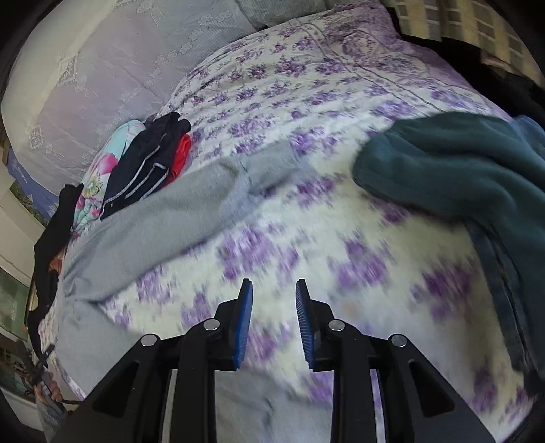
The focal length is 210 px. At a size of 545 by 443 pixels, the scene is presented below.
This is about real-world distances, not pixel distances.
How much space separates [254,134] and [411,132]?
0.860 feet

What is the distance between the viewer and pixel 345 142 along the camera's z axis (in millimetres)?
238

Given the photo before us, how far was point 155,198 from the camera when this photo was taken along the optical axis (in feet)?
1.083

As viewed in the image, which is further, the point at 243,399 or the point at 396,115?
the point at 396,115

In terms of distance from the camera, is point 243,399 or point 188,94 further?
point 188,94

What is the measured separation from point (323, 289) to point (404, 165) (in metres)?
0.117

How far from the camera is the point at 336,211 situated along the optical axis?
193mm

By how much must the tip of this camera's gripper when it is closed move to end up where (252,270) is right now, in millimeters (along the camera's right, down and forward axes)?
(-22, 0, 69)

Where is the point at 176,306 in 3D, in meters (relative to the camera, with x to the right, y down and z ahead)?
(-0.114, 0.086, 0.214)

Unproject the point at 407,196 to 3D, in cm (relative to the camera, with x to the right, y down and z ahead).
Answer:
(10.0, -2.7, 13.3)

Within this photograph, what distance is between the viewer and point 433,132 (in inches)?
5.16

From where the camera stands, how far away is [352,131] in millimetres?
245

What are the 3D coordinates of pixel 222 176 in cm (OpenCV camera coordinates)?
(-6.7, -7.4, 26.4)

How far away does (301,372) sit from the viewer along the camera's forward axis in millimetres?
130

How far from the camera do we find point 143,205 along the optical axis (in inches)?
13.47

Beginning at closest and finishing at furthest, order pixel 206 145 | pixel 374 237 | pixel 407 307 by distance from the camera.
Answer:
pixel 407 307
pixel 374 237
pixel 206 145

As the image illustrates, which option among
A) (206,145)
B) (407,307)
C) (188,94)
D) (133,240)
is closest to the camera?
(407,307)

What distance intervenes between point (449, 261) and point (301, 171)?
18.9cm

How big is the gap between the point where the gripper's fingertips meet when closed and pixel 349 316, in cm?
6.1

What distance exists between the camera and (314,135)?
0.272m

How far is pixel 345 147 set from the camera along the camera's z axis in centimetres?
23.5

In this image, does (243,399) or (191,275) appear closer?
(243,399)

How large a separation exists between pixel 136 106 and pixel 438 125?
973mm

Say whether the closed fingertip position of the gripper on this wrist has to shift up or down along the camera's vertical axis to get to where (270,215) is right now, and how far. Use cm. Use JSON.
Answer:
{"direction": "up", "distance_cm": 5.4}

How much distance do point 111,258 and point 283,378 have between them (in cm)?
43.8

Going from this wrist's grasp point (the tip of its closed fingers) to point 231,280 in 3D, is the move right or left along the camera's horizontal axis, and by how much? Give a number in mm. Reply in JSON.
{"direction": "left", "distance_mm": 44}

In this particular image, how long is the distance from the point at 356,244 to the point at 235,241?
127mm
